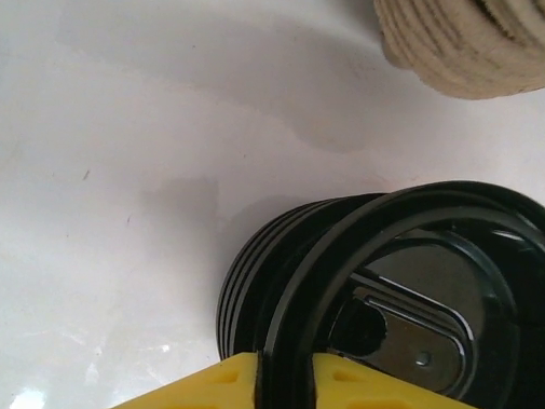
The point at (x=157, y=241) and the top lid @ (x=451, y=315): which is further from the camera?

From the camera's viewpoint, the farther of the point at (x=157, y=241) and the top lid @ (x=451, y=315) is the point at (x=157, y=241).

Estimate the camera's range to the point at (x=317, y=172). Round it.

In camera coordinates, the point at (x=317, y=172) has a depth of 18 cm.

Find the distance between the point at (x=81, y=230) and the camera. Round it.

Measured from the camera, the point at (x=81, y=230) is 16 cm away.

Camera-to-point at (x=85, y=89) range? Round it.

The depth of the point at (x=85, y=89) is 16 cm.

